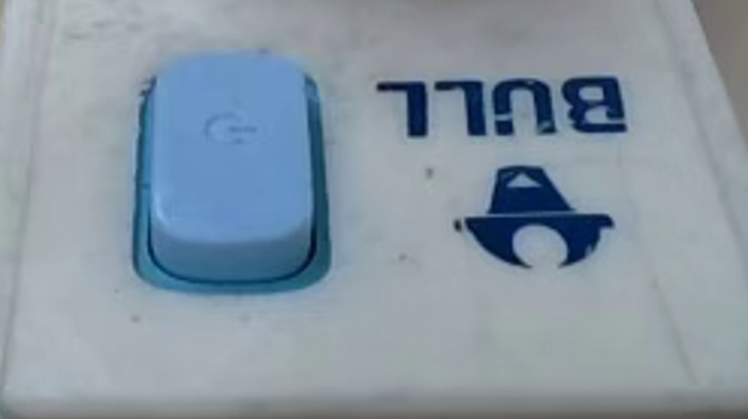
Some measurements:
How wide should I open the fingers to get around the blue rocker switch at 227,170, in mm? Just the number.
12
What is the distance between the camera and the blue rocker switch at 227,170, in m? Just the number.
0.078
